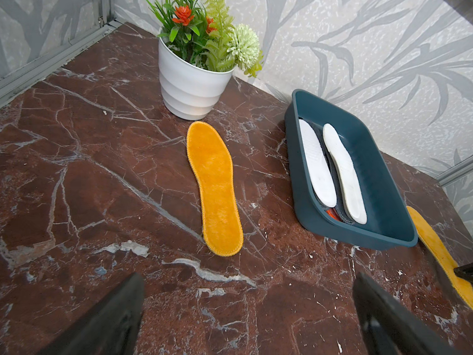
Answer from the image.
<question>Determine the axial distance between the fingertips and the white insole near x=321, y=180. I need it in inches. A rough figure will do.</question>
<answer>11 in</answer>
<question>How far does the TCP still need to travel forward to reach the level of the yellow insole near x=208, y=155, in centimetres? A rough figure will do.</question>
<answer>28 cm</answer>
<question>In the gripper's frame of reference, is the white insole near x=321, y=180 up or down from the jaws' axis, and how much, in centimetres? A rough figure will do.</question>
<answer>down by 11 cm</answer>
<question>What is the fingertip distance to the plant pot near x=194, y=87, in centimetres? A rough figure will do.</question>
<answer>31 cm</answer>
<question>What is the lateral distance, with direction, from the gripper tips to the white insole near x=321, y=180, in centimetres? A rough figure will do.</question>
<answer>right by 13 cm</answer>
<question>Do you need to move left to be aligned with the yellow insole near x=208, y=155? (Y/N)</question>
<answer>Y</answer>
